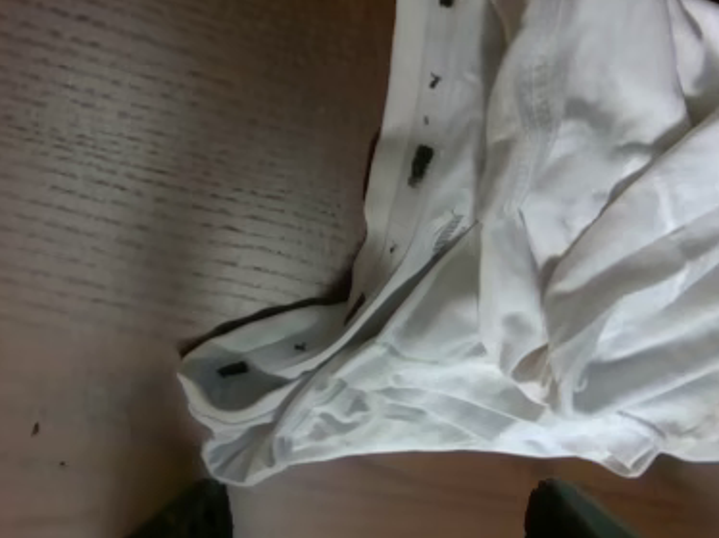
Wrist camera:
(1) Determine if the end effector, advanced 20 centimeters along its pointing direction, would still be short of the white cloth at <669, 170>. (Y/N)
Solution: N
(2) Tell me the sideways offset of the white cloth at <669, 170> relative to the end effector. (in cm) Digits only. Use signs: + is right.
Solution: 9.4
